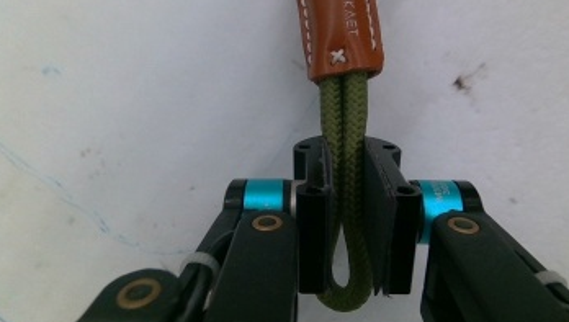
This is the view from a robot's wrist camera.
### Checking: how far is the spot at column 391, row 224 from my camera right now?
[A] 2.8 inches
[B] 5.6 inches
[A] 2.8 inches

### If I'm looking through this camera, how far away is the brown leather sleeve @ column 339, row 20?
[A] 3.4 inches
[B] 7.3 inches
[A] 3.4 inches

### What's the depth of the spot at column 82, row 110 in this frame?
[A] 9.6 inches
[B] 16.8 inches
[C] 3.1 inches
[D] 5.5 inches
[D] 5.5 inches

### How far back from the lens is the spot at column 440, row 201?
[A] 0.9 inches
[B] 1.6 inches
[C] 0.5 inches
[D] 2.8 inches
[D] 2.8 inches

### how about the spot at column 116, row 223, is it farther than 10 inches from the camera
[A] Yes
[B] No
[B] No

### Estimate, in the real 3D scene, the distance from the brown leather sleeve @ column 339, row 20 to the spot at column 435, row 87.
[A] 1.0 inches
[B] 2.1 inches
[B] 2.1 inches

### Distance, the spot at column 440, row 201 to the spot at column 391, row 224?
0.5 inches.

